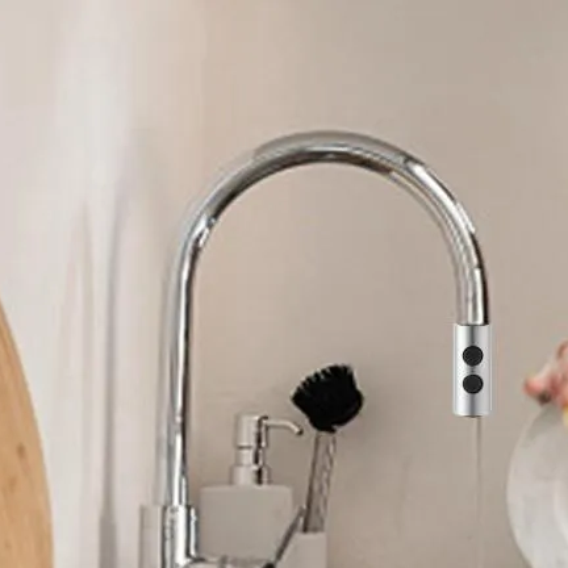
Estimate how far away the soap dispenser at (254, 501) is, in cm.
356.7
